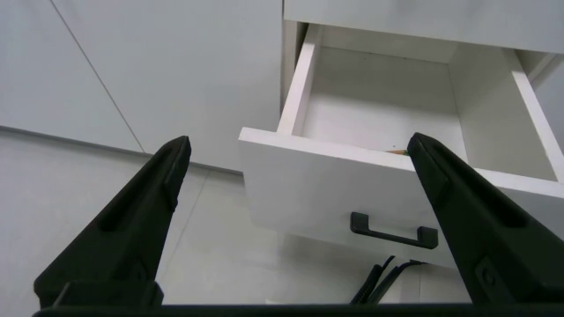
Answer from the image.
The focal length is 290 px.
Depth estimate for the spot at (79, 166), please. Report lengths in cm. Roughly is fine. Answer: ~88 cm
What's farther from the viewpoint: the spot at (200, 132) or the spot at (527, 189)? Answer: The spot at (200, 132)
Tell me which of the spot at (337, 151) and the spot at (524, 131) sits nearer to the lens. Answer: The spot at (337, 151)
